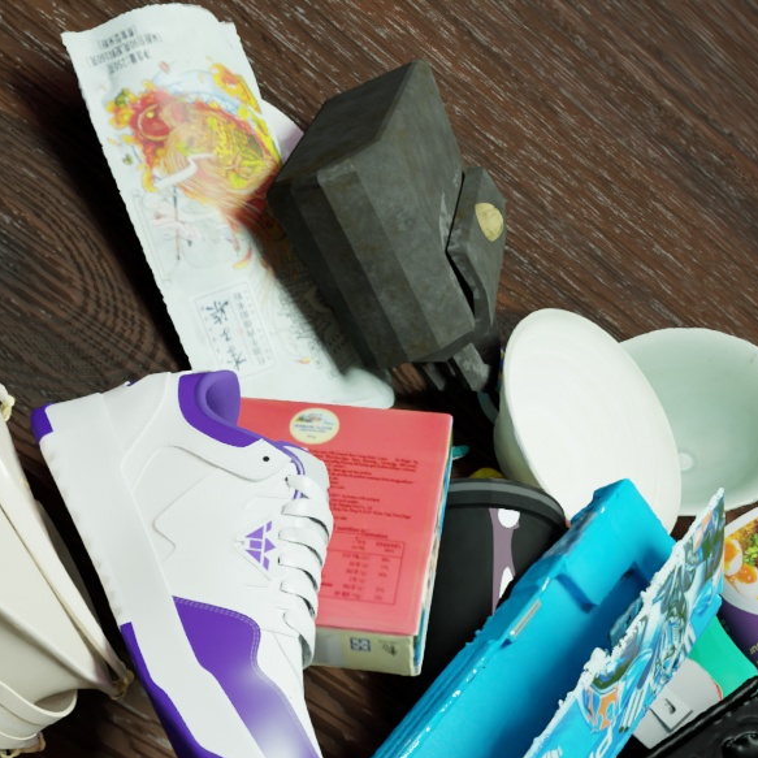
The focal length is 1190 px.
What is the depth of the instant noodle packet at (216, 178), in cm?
72.3
